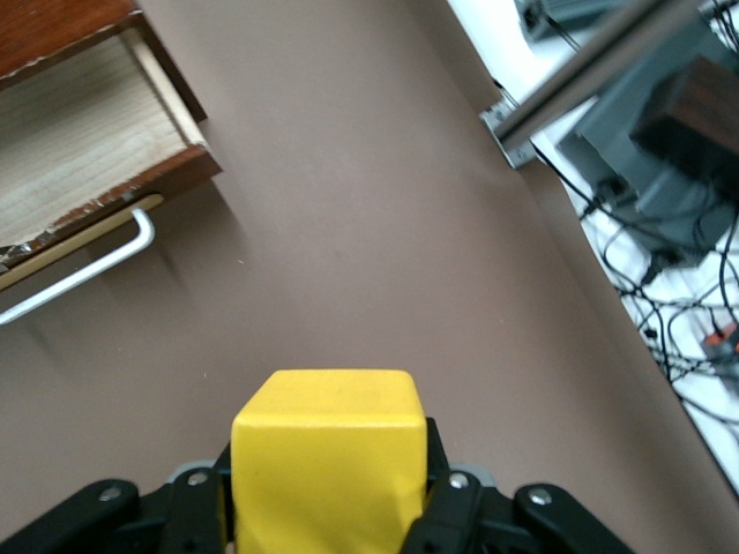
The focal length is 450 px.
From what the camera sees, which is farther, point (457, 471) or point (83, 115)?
point (83, 115)

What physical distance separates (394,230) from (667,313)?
0.395m

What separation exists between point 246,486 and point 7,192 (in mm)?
442

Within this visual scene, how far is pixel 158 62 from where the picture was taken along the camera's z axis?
0.409 metres

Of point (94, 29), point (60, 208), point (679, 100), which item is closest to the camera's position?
point (94, 29)

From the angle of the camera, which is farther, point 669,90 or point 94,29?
point 669,90

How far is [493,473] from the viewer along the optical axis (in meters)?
0.576

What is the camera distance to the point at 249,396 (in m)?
0.547

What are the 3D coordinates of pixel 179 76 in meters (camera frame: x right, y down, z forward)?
(-0.190, -0.199, 0.436)

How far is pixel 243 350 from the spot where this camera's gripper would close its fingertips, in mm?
413

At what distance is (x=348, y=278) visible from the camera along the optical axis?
0.566 metres

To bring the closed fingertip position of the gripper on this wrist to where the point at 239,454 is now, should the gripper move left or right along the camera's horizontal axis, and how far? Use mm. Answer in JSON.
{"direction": "left", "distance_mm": 23}

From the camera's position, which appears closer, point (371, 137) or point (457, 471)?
point (457, 471)

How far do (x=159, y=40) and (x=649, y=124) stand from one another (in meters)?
0.534

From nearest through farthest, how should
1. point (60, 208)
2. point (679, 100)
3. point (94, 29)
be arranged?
point (94, 29) < point (60, 208) < point (679, 100)

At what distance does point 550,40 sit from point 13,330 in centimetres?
77.7

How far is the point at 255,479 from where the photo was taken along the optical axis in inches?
4.47

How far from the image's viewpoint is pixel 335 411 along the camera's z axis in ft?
0.384

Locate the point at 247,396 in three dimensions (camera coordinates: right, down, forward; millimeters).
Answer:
(-153, 144, 546)

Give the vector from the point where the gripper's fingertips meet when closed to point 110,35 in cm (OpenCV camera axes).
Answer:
(-19.7, -25.3, 18.7)

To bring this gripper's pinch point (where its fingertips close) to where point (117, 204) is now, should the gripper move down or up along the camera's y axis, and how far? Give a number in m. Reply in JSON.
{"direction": "up", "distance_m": 0.121}

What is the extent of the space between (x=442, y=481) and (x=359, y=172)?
1.633 feet

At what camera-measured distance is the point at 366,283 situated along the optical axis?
0.568m

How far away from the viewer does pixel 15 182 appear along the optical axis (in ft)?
1.337

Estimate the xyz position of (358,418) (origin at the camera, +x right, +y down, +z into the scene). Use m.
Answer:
(-0.004, 0.036, 0.114)

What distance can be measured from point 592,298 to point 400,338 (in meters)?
0.270

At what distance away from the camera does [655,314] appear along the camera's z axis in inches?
23.88
